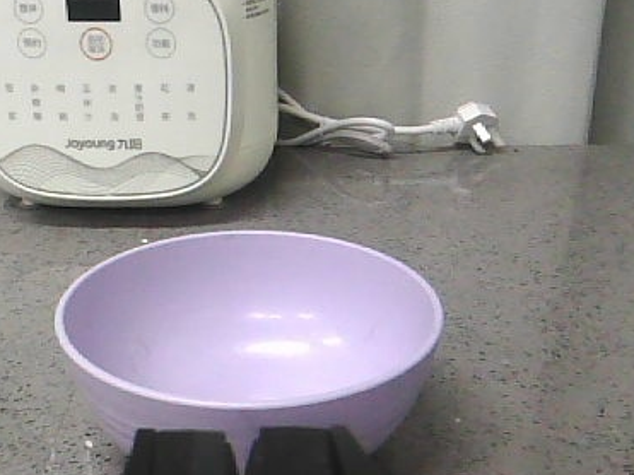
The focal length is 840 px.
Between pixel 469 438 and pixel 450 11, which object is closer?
pixel 469 438

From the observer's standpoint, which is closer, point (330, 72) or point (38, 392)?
point (38, 392)

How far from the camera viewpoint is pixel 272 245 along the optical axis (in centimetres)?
35.5

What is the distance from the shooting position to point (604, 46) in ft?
2.280

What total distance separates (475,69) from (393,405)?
0.473 meters

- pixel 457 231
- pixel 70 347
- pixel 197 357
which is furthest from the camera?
pixel 457 231

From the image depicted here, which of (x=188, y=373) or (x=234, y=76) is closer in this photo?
(x=188, y=373)

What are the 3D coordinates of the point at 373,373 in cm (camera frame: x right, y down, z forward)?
(2.1, 5.1, 31.7)

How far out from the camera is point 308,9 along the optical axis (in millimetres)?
662

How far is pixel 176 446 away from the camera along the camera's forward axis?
10.3cm

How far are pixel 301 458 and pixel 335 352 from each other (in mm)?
231

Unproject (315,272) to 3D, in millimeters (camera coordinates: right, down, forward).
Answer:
(0, 14, 348)

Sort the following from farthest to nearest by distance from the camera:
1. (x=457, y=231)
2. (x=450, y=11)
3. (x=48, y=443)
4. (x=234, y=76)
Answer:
(x=450, y=11), (x=457, y=231), (x=234, y=76), (x=48, y=443)

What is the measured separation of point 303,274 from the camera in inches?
13.77

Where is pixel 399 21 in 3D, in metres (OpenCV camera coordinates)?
(0.063, -0.167, 0.674)

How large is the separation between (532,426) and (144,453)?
0.258m

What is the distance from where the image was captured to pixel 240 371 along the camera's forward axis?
334 millimetres

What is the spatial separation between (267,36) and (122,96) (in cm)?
10.1

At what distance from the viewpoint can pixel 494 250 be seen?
1.630 feet

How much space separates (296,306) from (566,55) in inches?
16.44

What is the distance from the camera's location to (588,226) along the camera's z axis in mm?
534

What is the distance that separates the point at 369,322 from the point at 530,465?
0.250ft

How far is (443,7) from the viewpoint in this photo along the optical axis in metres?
0.677
